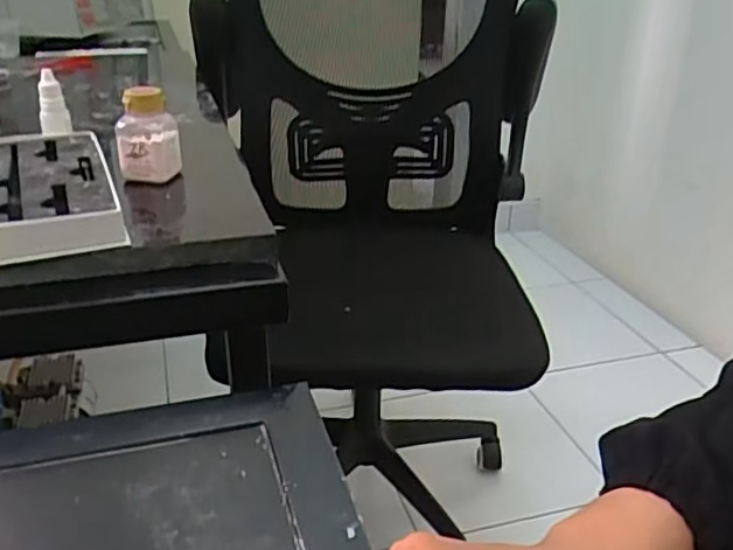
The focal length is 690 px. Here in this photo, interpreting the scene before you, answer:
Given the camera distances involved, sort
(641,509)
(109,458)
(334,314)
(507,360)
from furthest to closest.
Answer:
(334,314)
(507,360)
(109,458)
(641,509)

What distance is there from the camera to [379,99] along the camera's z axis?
1208 mm

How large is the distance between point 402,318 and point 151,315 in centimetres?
75.4

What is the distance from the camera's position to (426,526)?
123.6cm

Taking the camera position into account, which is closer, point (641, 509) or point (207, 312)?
point (641, 509)

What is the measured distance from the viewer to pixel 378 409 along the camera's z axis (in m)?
1.282

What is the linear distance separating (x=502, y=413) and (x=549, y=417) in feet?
0.337

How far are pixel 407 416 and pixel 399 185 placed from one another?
0.431 meters

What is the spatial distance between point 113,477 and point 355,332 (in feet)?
2.602

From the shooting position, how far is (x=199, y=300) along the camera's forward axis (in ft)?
1.449

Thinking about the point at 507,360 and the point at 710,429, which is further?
the point at 507,360

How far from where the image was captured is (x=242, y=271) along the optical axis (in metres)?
0.471

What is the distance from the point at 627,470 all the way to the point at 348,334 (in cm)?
83.5

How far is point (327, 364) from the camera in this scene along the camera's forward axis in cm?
93.9

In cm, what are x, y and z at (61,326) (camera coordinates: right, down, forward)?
(-18.7, 3.1, 42.0)

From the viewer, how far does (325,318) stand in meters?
1.114

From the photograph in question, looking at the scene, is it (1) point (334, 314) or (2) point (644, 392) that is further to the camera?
(2) point (644, 392)

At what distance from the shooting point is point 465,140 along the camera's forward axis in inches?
47.18

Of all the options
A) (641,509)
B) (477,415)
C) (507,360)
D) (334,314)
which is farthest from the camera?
(477,415)

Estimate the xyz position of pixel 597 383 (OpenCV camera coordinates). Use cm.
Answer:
(54.4, 25.6, 164.8)

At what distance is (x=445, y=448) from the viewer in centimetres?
132.2

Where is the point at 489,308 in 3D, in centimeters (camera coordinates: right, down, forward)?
(21.3, 5.9, 120.7)

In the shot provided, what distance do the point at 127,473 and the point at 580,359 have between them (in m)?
1.471
